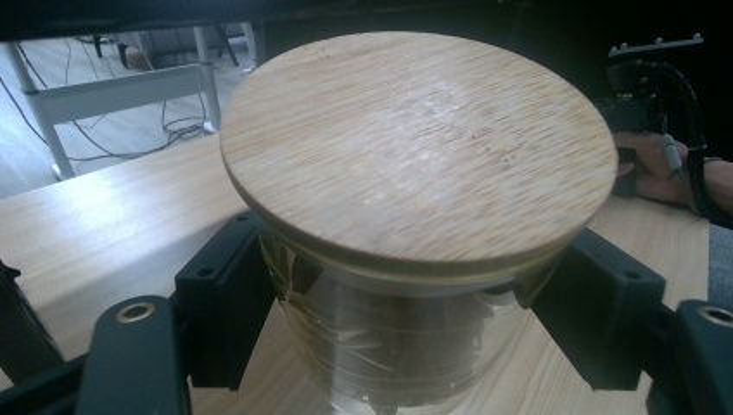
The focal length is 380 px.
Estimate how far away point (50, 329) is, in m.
0.262
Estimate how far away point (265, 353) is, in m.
0.253
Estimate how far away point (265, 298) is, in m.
0.088
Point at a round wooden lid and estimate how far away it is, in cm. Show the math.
Location: (419, 151)
Edges: (222, 139), (613, 174)
Size in pixels = sqrt((613 - 222)^2 + (174 - 139)^2) = 393 px
Real size ≈ 6.5 cm
Depth = focal length * real size / size in pixels = 380 * 6.5 / 393 = 6.3 cm
